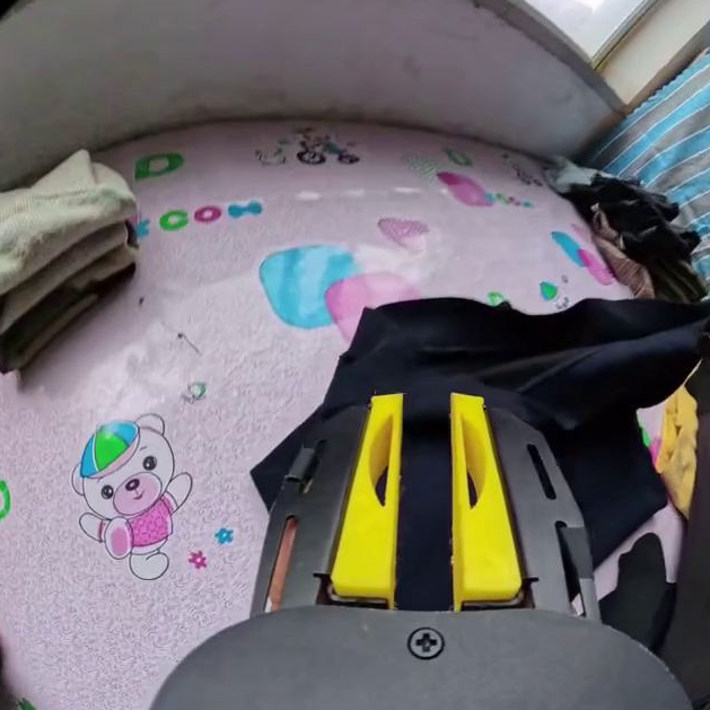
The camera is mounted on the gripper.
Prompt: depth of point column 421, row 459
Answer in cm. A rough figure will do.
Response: 36cm

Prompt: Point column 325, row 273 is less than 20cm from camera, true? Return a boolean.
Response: False

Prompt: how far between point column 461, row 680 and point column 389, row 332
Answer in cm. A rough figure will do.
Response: 42cm

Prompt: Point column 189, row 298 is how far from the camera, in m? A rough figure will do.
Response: 0.43m

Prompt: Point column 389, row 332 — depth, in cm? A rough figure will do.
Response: 45cm

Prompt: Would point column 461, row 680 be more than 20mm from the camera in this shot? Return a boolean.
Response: True

